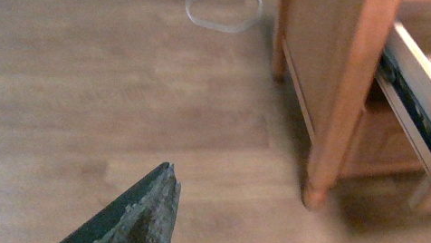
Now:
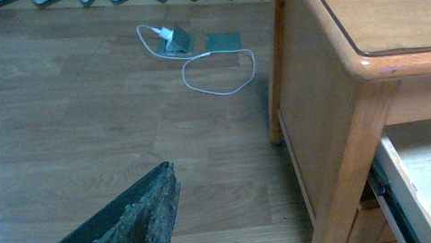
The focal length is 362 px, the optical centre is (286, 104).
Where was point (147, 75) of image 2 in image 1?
[150, 7]
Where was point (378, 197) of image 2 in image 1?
[385, 88]
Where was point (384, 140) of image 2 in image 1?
[397, 26]
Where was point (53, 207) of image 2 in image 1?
[49, 117]
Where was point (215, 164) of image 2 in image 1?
[215, 92]
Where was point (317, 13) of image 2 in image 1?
out of view
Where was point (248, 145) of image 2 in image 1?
[250, 78]
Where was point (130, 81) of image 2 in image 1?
[133, 10]
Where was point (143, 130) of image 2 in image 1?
[144, 56]
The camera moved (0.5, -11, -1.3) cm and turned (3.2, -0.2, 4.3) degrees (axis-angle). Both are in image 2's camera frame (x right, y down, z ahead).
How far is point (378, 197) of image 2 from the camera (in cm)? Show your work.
Same point in image 1: (385, 88)
Lens distortion: small
Without the rotation = (385, 88) rotated by (-3.2, 0.2, -4.3) degrees = (385, 101)
Shift in y = 101 - 197 = -96 px
Pixels from centre = 101 - 104 = -3 px
Depth = (focal length × move down - pixels from centre × move ahead) / shift = (362 × (-11) - (-3) × (-1.3)) / (-96) = (-3982 - 3.9) / (-96) = -3985.9 / (-96) = 41.5 cm
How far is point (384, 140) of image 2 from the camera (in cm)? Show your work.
Same point in image 1: (397, 26)
Lens distortion: small
Without the rotation = (397, 26) rotated by (-3.2, 0.2, -4.3) degrees = (392, 39)
Shift in y = 39 - 140 = -101 px
Pixels from centre = 39 - 104 = -65 px
Depth = (focal length × move down - pixels from centre × move ahead) / shift = (362 × (-11) - (-65) × (-1.3)) / (-101) = (-3982 - 84.5) / (-101) = -4066.5 / (-101) = 40.3 cm
